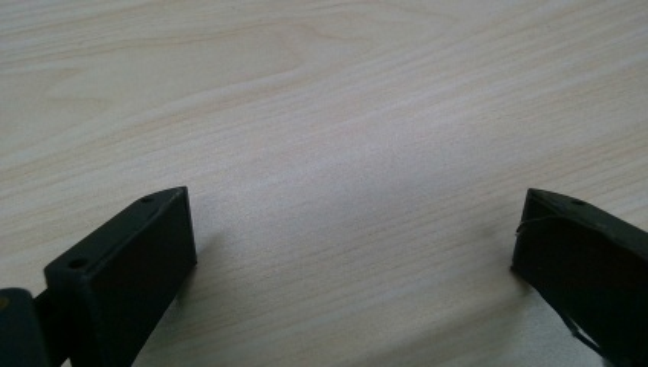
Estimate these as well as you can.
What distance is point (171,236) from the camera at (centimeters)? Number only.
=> 7.7
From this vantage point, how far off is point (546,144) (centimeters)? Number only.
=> 11.8
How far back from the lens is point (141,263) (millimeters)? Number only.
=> 66
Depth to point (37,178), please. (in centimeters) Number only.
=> 11.5
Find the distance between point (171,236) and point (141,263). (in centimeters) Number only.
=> 1.1
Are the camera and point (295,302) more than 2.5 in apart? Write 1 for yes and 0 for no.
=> 1
